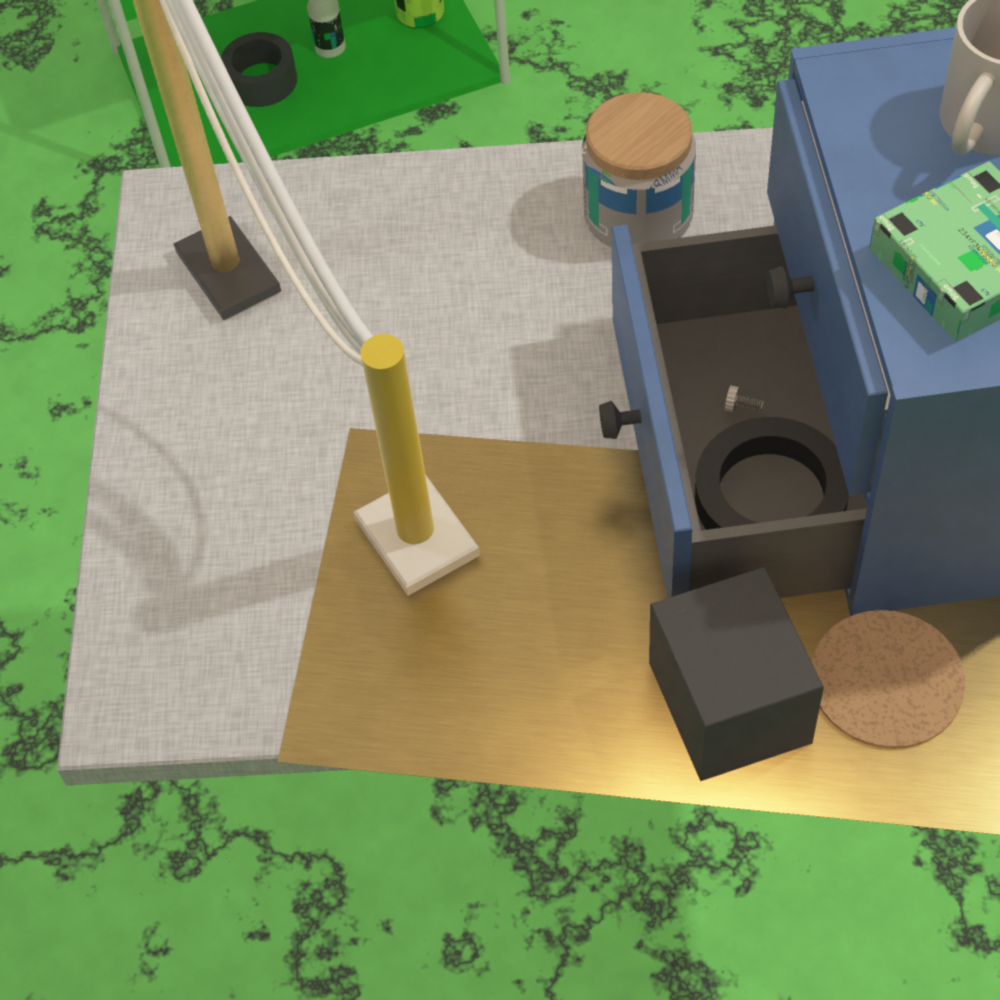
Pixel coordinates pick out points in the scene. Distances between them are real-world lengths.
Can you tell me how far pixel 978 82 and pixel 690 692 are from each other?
1.359ft

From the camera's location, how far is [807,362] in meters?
1.38

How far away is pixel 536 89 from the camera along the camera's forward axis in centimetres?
271.6

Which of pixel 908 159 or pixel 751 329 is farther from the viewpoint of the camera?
pixel 751 329

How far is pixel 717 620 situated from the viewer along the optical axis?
3.866 feet

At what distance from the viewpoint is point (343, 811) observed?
210.4 centimetres

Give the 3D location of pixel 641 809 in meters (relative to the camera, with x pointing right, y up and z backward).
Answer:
(0.163, -0.356, -2.083)

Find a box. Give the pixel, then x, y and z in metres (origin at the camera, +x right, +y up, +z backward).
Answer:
(948,250), at (0.266, 0.148, -1.074)

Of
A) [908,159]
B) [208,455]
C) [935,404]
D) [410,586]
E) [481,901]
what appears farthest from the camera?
[481,901]

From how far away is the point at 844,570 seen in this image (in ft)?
4.10

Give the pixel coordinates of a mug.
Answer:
(974,80)

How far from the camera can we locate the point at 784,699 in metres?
1.15

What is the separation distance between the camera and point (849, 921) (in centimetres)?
199.7

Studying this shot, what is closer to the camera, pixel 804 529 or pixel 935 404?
pixel 935 404

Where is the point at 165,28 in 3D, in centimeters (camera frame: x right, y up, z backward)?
(-22.9, 32.3, -124.3)

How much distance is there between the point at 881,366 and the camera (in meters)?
1.11

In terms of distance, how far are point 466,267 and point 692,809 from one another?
0.86m

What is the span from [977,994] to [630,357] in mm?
992

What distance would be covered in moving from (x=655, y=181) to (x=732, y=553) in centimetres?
33.5
